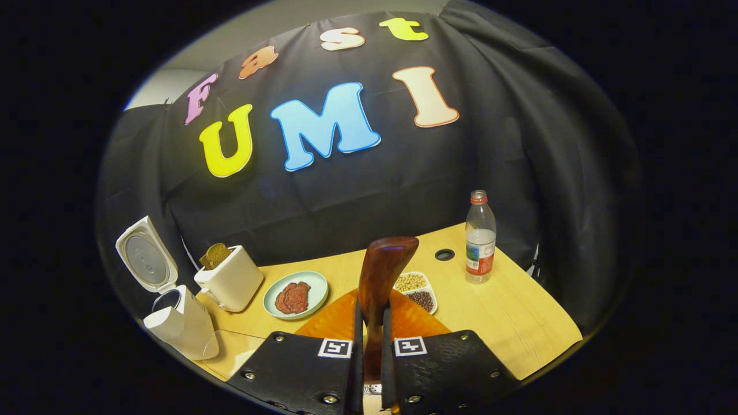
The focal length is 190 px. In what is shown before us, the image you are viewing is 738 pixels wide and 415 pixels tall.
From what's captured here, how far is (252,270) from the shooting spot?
508 millimetres

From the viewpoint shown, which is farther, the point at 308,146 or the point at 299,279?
the point at 308,146

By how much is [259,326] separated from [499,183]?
888mm

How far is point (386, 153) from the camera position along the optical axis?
1.933 feet

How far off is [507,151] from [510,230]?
1.049ft

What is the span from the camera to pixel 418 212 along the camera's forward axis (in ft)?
2.114

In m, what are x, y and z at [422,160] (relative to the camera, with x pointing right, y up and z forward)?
(0.173, 0.192, 0.586)

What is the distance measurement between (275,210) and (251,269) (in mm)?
281

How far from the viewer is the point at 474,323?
0.761 ft

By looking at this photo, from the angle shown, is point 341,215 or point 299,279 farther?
point 341,215

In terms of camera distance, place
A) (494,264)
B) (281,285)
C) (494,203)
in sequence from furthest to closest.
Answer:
(494,203), (281,285), (494,264)

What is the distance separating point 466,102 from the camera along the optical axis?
0.497 m

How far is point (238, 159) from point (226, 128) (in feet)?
0.653

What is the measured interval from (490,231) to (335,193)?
1.659 feet

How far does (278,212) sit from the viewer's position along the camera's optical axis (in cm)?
66.7

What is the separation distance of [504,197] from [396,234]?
0.429m

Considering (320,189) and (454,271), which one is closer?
(454,271)

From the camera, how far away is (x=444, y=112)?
1.721 feet

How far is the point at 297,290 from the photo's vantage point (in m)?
0.426

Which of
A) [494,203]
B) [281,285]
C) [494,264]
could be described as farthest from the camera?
[494,203]

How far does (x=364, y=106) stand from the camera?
0.543 metres

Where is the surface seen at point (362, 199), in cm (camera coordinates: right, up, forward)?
(-2.9, 4.6, 64.1)

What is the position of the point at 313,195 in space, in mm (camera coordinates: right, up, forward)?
(-209, 62, 644)
